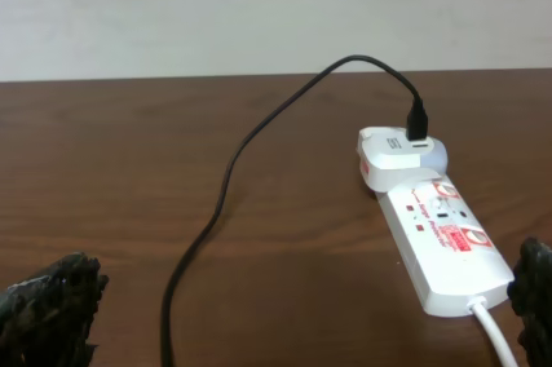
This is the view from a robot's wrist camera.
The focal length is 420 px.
Work out how far the socket is from the camera's viewpoint. Give it in mm. No need to be exact.

304 mm.

Let's figure out how wide the socket is. Give it in mm. No need to be exact.

I'd put it at 65 mm.

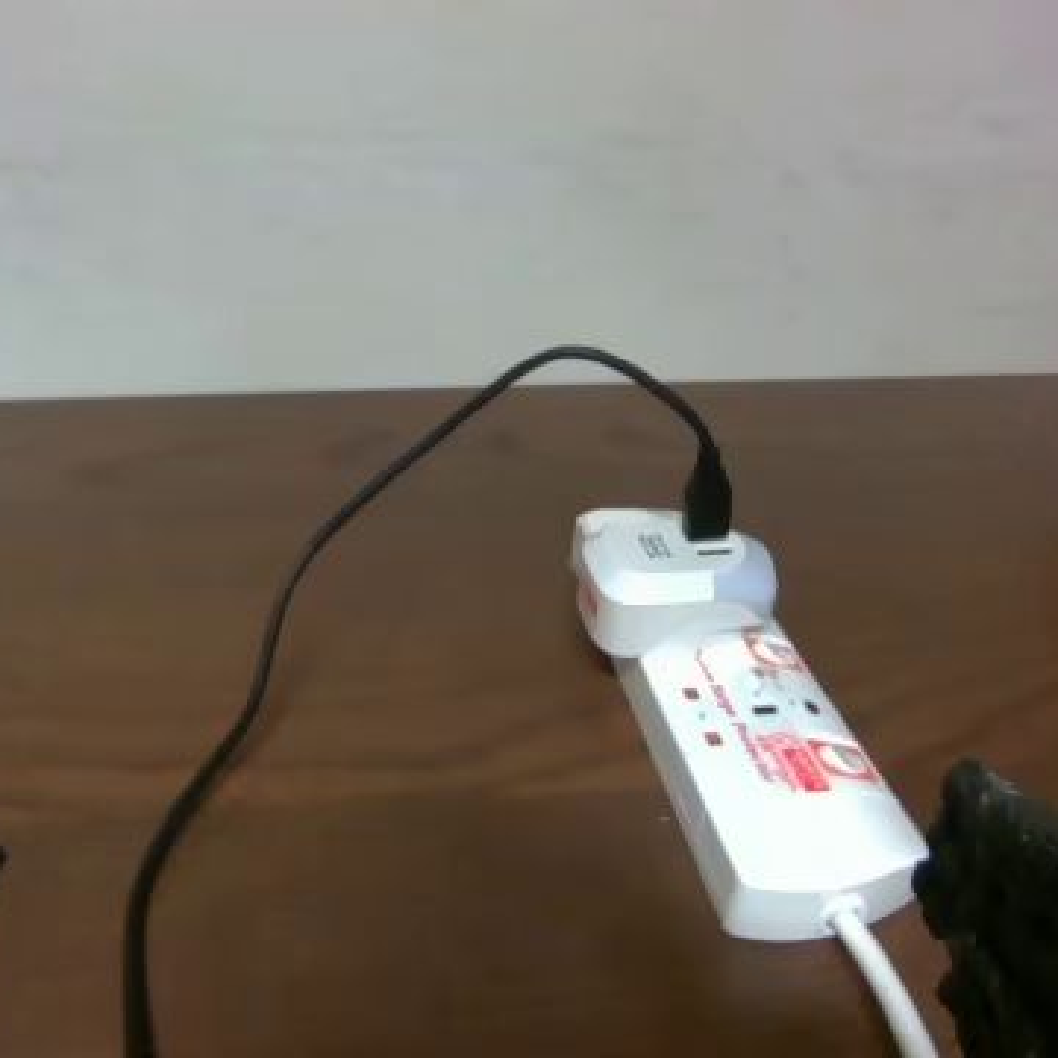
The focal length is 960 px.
Work out how far the socket is from the camera's viewpoint. Give it in mm. No need to be exact.

309 mm.

